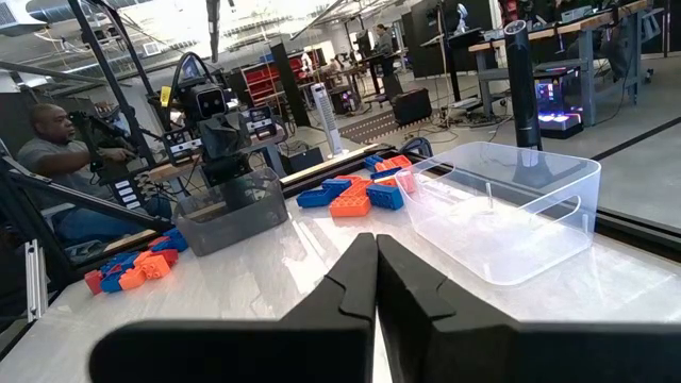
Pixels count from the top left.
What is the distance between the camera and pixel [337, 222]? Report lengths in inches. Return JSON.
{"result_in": 20.4}
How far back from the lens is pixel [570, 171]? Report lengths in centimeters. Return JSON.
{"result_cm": 36.3}
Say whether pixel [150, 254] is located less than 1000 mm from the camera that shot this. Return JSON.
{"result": true}
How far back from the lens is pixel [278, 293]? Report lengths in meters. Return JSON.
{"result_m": 0.397}
